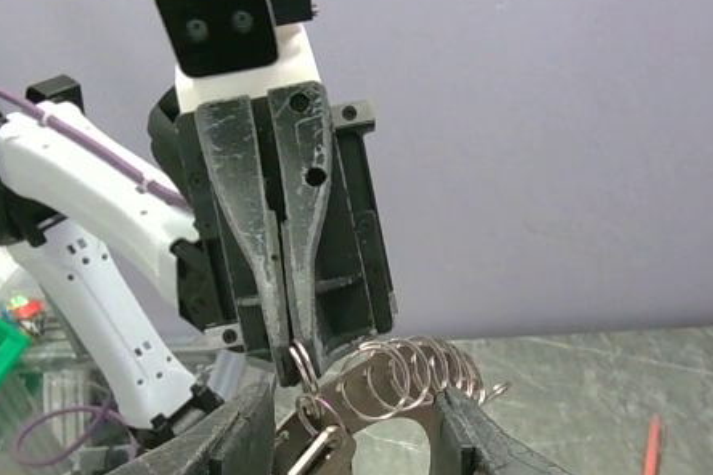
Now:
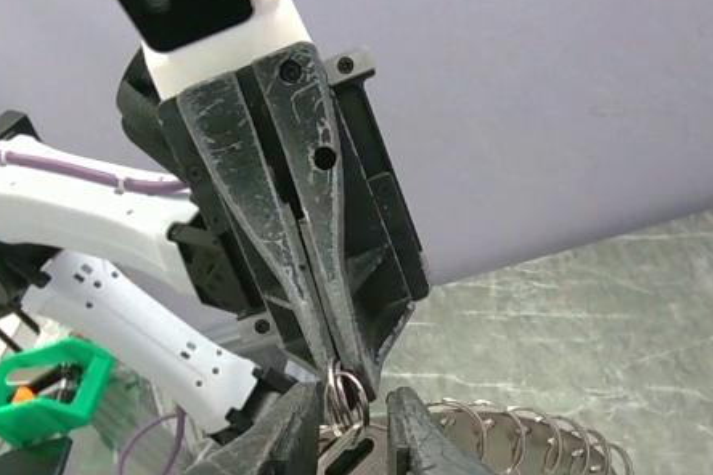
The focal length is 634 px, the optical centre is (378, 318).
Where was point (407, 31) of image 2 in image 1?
[390, 119]
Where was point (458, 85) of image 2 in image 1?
[422, 175]
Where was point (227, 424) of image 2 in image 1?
[150, 426]
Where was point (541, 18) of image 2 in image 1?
[503, 140]
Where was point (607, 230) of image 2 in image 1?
[518, 329]
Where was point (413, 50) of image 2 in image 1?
[392, 136]
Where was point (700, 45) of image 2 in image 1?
[621, 196]
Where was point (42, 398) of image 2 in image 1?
out of view
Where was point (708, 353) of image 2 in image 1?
[583, 450]
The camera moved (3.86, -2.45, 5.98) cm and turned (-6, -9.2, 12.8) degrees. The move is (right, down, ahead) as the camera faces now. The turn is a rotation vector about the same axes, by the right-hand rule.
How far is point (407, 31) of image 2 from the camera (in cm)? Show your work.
Same point in image 1: (390, 119)
Lens distortion: small
With the camera's turn undone = (390, 119) rotated by (6, 9.2, -12.8) degrees = (440, 32)
Disparity in x = 440 − 407 = 33 px
Pixels from centre = 440 − 378 = 62 px
Depth = (focal length × move right − pixels from centre × move ahead) / disparity = (634 × 3.86 − 62 × 5.98) / 33 = (2447.24 − 370.76) / 33 = 2076.48 / 33 = 62.9 cm
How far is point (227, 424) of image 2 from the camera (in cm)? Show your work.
Same point in image 1: (150, 426)
Lens distortion: small
With the camera's turn undone = (150, 426) rotated by (6, 9.2, -12.8) degrees = (282, 390)
Disparity in x = 282 − 227 = 55 px
Pixels from centre = 282 − 378 = -96 px
Depth = (focal length × move right − pixels from centre × move ahead) / disparity = (634 × 3.86 − (-96) × 5.98) / 55 = (2447.24 − (-574.08)) / 55 = 3021.32 / 55 = 54.9 cm
